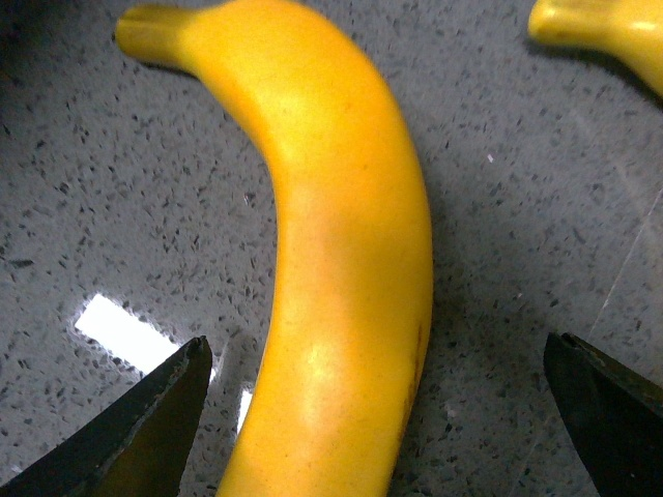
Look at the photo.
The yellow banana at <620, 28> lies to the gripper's right.
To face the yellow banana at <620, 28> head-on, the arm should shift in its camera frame up.
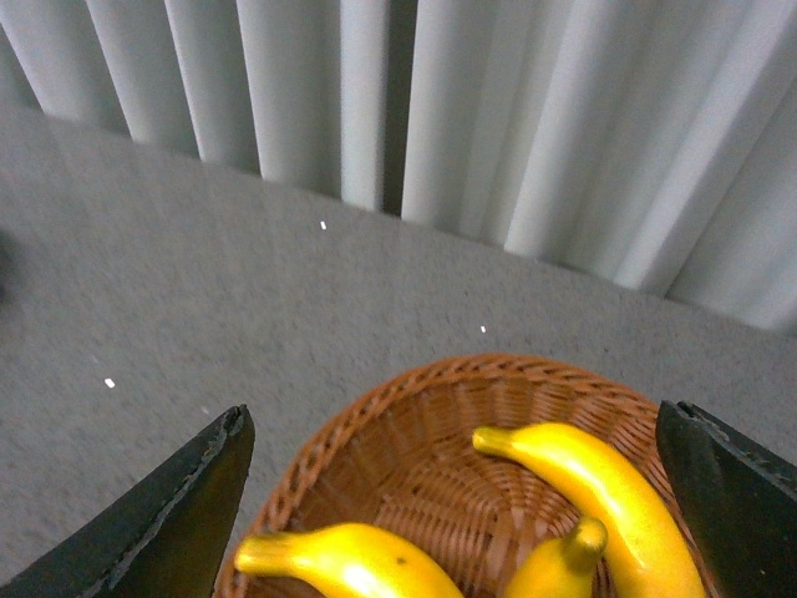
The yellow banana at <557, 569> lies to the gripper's right.
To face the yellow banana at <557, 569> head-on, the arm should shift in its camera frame down.
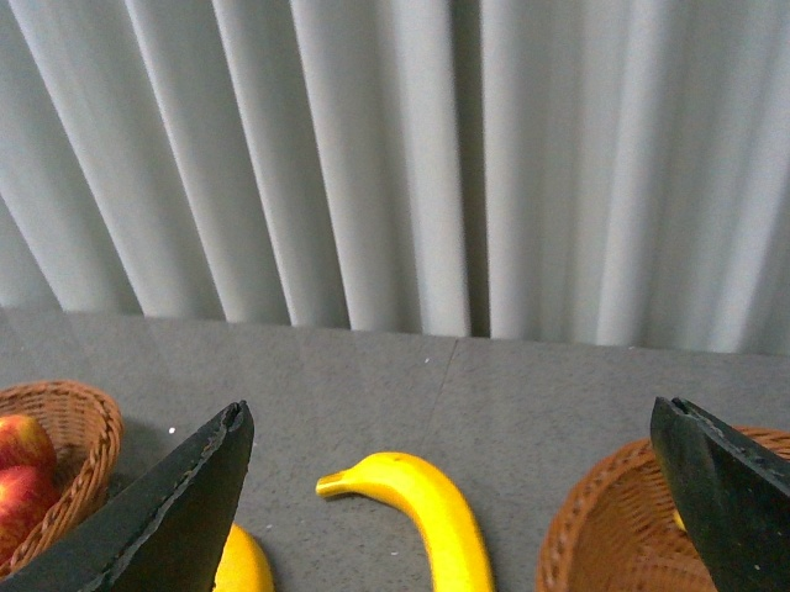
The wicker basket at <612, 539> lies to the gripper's right.
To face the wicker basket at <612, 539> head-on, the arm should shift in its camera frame down.
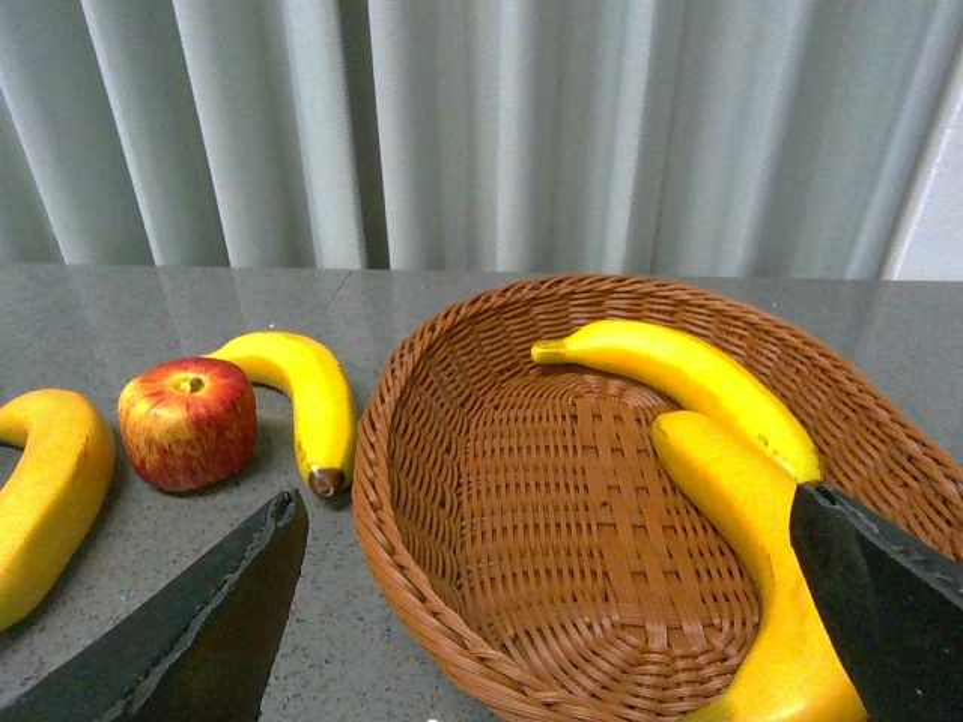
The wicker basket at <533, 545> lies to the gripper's right.
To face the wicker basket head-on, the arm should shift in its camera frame down.
